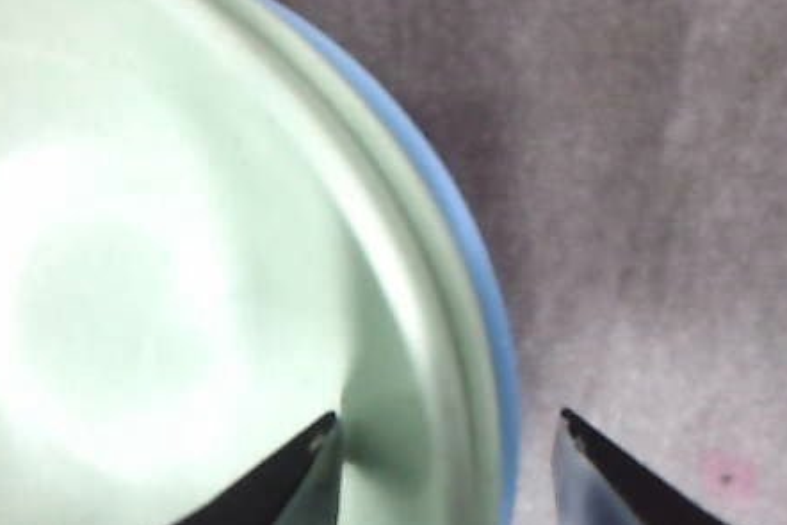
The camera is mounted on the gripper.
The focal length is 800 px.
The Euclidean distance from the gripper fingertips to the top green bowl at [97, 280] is seven centimetres.
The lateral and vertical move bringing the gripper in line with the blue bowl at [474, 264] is zero centimetres right and three centimetres up.
